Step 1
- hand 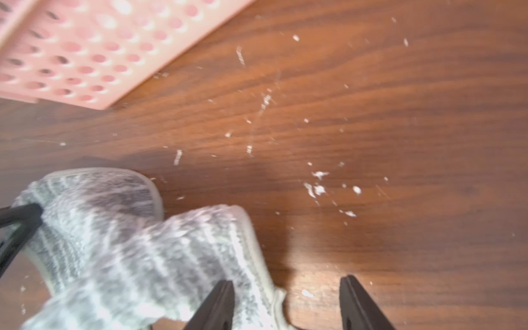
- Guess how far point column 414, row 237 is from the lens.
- 4.8 inches
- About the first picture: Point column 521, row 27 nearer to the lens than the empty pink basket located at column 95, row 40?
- yes
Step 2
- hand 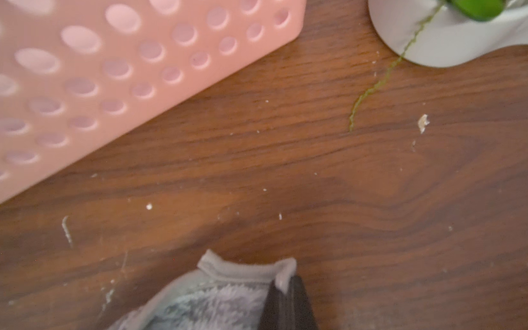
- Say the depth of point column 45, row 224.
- 5.0 inches
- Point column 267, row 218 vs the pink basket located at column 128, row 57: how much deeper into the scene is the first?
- 1.3 inches
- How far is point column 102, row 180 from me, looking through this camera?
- 5.1 inches
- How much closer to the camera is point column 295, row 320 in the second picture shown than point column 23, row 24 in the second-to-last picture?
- 2.4 inches
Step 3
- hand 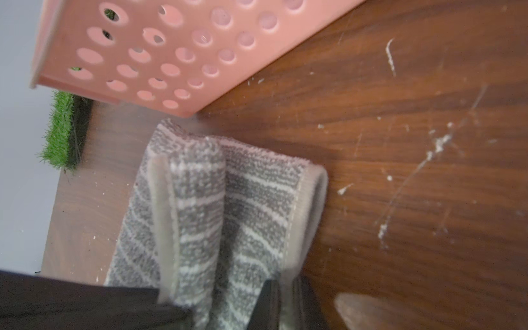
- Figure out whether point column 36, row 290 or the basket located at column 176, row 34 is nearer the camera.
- point column 36, row 290
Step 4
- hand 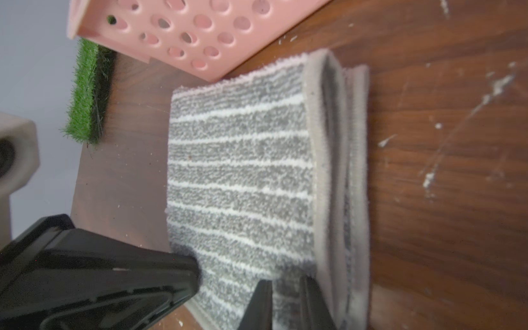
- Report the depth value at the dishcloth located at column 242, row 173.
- 4.6 inches
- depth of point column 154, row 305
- 5.2 inches
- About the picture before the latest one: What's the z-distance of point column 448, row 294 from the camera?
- 2.6 inches
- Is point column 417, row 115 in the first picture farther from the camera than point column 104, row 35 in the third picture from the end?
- yes
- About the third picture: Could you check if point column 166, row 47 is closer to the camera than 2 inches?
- no
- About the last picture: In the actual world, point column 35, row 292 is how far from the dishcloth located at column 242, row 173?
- 4.3 inches
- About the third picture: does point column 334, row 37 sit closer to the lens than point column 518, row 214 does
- no
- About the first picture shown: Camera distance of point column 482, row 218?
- 4.3 inches
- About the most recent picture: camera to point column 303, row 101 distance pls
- 3.5 inches
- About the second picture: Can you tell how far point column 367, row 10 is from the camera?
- 5.3 inches
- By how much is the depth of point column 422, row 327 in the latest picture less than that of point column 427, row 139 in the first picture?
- 1.8 inches
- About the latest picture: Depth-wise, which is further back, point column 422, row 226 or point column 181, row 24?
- point column 181, row 24
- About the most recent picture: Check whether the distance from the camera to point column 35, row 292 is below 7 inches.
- yes
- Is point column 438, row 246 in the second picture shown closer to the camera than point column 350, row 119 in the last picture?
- no
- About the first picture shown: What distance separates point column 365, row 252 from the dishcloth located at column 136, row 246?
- 5.6 inches
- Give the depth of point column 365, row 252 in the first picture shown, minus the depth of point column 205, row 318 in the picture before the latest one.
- 1.4 inches
